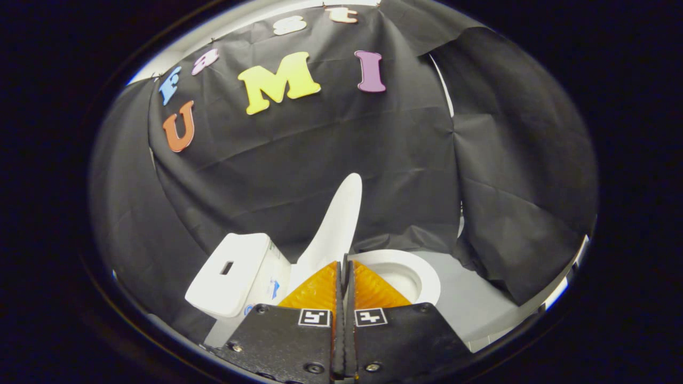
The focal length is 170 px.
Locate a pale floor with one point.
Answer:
(479, 304)

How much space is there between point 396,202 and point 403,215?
4.67 inches

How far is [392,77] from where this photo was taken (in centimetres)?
66.8

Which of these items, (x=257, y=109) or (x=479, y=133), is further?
(x=257, y=109)

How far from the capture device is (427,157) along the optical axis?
88.3cm

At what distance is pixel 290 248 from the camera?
1159 millimetres

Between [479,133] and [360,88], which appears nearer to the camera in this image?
[479,133]

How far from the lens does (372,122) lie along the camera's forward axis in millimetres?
827

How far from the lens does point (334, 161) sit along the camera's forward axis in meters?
0.913

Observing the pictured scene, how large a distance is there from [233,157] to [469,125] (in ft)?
4.188

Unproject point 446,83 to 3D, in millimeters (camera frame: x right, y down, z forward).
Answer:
(508, -645, 561)

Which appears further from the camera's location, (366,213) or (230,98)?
(366,213)

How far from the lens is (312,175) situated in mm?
933

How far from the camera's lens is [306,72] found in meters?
0.623

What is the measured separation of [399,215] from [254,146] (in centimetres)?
100.9

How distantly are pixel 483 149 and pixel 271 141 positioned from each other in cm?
106.8

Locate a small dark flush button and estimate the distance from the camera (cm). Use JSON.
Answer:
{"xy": [226, 268], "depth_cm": 36.1}

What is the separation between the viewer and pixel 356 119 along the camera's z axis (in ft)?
2.660

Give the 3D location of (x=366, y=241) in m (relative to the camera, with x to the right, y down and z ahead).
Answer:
(0.150, 0.396, 1.210)
